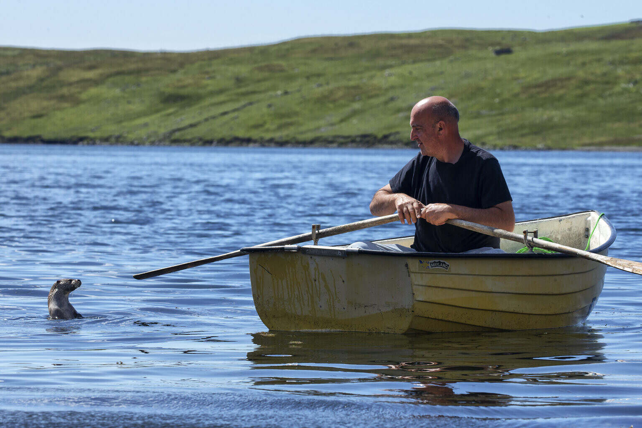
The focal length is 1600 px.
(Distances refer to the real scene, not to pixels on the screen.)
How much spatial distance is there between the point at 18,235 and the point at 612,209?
2314cm

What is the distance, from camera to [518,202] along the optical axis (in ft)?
194

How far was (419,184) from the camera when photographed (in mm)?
16516

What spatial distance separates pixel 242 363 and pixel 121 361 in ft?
3.47

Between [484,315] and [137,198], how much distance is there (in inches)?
1723

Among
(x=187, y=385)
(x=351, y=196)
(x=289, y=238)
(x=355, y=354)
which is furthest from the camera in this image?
(x=351, y=196)

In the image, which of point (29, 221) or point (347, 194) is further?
point (347, 194)

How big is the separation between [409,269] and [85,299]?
767 centimetres

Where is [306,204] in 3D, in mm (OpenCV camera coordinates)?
(-513, -325, 55219)

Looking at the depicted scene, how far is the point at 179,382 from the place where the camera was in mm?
12195

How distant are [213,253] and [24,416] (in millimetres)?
21453

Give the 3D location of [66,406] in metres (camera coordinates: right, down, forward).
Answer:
(-1.67, 1.26, 10.47)

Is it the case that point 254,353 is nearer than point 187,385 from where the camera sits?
No

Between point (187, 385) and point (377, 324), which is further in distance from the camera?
point (377, 324)

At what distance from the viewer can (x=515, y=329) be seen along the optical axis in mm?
16687

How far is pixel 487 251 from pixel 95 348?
4024 mm

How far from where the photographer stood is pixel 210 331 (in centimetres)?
1752

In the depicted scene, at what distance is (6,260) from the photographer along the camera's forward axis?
2844 centimetres

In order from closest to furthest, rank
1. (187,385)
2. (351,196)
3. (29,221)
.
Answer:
(187,385)
(29,221)
(351,196)

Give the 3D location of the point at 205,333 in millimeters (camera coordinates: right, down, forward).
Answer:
(-1243, 1292, 17234)

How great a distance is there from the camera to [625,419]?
1011cm

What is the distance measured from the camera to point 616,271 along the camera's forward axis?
2766 centimetres

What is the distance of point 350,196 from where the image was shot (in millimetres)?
64375
